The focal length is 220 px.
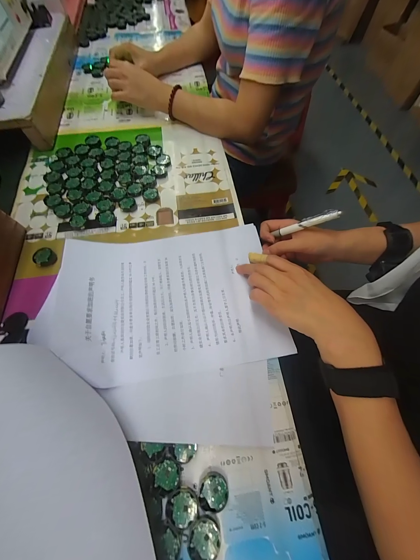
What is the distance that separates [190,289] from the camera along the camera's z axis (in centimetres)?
32.1

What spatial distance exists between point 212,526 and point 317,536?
102 millimetres

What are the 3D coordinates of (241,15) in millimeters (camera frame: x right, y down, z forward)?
(58, -486, 397)

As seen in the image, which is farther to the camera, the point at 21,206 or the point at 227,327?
the point at 21,206

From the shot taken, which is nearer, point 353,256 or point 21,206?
point 353,256

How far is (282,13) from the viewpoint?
0.328 metres

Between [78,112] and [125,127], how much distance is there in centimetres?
12.7

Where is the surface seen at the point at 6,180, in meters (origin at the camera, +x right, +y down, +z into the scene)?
(-0.407, -0.198, 0.431)

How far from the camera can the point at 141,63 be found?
51.7 centimetres

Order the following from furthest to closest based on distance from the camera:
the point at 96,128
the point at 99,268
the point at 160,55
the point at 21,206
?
the point at 160,55 → the point at 96,128 → the point at 21,206 → the point at 99,268

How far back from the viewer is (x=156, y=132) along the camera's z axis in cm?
47.9

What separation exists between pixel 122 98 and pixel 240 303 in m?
0.509

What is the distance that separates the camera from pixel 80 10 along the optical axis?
0.721 metres

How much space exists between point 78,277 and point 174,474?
0.860ft

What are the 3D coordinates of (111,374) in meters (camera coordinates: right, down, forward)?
(-0.117, 0.112, 0.257)

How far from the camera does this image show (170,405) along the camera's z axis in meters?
0.249

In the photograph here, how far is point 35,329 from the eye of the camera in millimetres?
244

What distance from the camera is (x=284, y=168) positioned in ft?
2.291

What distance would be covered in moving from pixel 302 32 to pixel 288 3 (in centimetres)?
5.4

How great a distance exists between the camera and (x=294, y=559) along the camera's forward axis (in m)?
0.203

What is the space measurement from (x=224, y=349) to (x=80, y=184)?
39.1 cm

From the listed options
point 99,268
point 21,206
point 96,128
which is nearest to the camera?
point 99,268
